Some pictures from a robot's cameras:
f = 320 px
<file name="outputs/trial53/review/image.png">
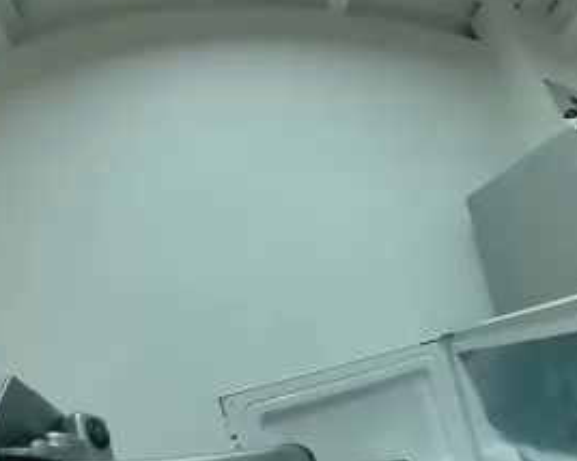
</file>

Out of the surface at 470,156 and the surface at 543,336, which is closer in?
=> The surface at 543,336
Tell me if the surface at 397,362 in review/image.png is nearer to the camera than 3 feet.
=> Yes
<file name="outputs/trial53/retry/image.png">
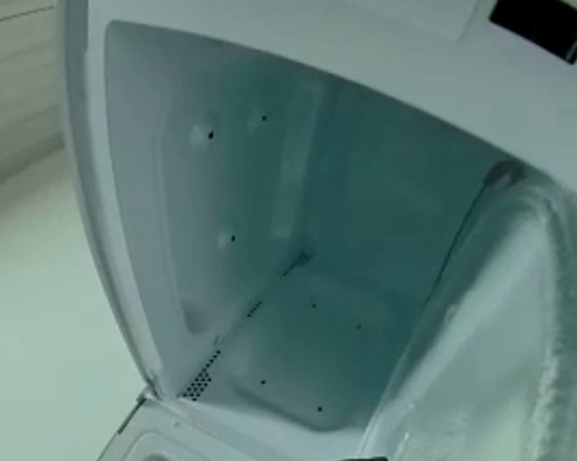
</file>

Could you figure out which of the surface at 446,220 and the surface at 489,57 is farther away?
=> The surface at 446,220
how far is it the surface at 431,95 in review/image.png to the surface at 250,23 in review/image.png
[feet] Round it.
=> 3 feet
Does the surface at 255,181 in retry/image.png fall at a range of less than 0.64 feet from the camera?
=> No
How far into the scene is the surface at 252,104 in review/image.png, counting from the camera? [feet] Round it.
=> 4 feet
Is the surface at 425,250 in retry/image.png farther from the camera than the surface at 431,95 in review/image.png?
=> No
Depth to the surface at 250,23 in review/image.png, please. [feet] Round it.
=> 5 feet
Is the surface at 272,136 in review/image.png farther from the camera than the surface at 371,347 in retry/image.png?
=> Yes
